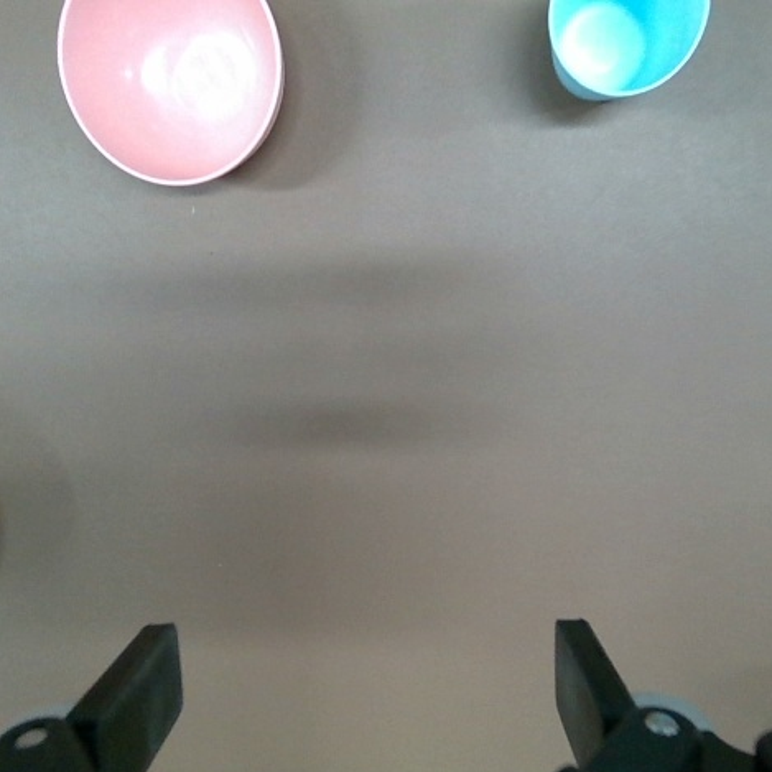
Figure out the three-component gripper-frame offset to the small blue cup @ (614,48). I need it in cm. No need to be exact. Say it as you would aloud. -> right: fourteen centimetres, up: twenty-four centimetres, forward: twenty-five centimetres
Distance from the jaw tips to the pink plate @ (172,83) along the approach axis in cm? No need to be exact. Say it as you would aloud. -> twenty-seven centimetres
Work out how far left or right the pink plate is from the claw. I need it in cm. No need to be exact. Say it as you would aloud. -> left: fourteen centimetres
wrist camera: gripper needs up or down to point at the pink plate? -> up
